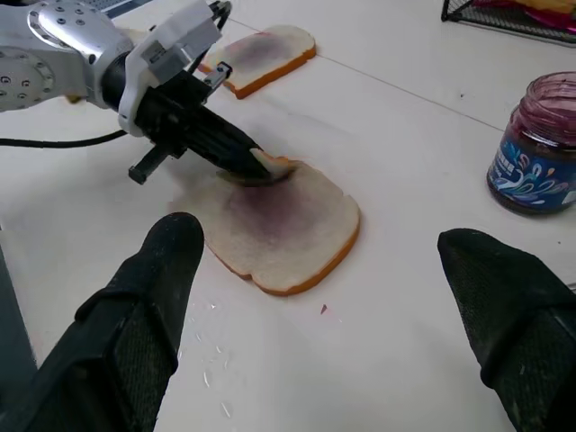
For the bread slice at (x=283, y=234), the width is 10 cm.
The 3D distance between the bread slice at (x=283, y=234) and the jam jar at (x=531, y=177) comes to 16 cm.
